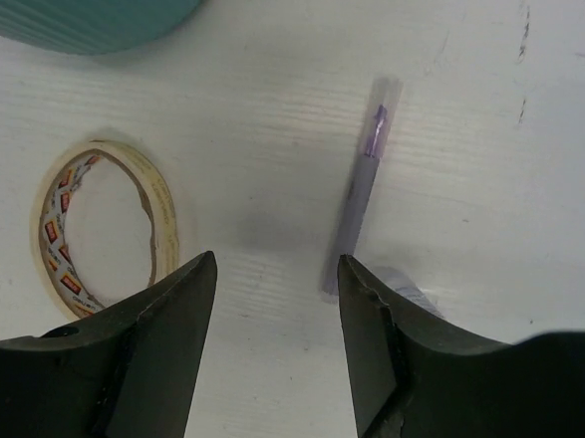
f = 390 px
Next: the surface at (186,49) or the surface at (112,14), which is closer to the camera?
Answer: surface at (112,14)
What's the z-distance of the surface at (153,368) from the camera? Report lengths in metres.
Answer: 0.085
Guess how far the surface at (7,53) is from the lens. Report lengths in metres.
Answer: 0.210
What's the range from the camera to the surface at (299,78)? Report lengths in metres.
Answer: 0.202
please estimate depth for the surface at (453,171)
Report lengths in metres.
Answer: 0.204
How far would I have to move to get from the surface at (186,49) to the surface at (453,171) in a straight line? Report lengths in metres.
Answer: 0.154
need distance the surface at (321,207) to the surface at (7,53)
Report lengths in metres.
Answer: 0.190
